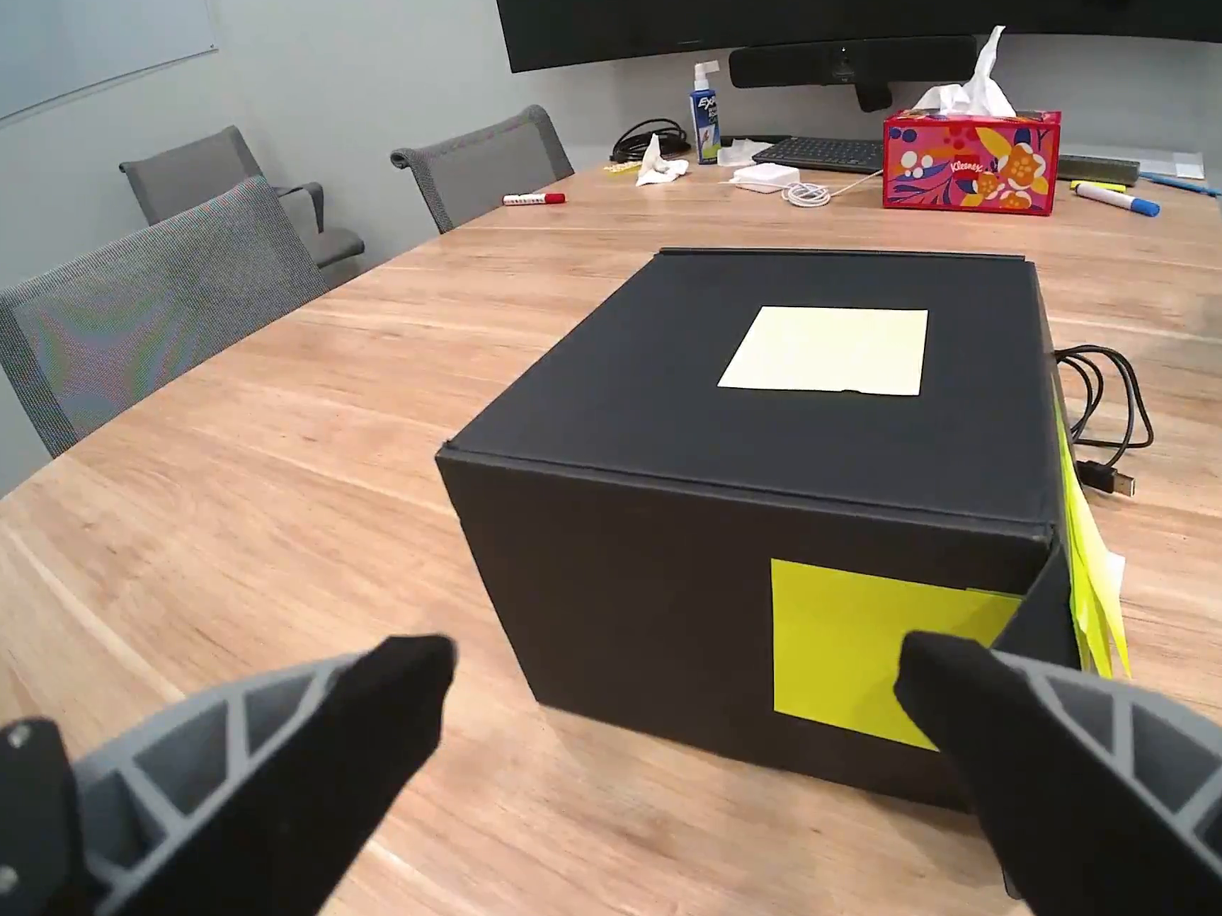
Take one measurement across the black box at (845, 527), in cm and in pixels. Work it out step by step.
Real span ≈ 20.7 cm
Endpoints: (460, 520), (1064, 531)
Span in the image = sqrt((1064 - 460)^2 + (531 - 520)^2) = 604 px
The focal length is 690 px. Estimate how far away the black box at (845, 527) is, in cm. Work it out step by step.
Distance from the camera = focal length * real span / span in the image = 690 * 20.7 / 604 = 23.6 cm
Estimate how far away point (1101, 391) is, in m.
0.462
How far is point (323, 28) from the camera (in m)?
1.877
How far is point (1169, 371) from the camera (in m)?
0.521
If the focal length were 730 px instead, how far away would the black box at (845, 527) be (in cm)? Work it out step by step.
Distance from the camera = focal length * real span / span in the image = 730 * 20.7 / 604 = 25.0 cm
